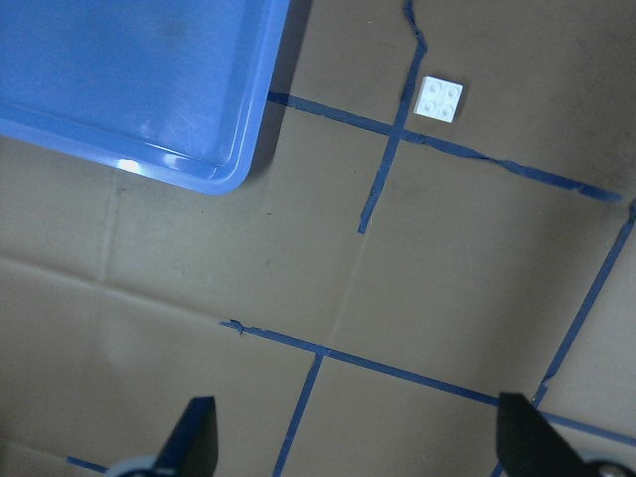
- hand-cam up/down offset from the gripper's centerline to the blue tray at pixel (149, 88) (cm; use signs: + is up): +17.2
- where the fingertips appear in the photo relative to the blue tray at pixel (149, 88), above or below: below
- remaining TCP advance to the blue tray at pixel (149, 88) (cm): 28.4
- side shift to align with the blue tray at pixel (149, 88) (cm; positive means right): -17.2
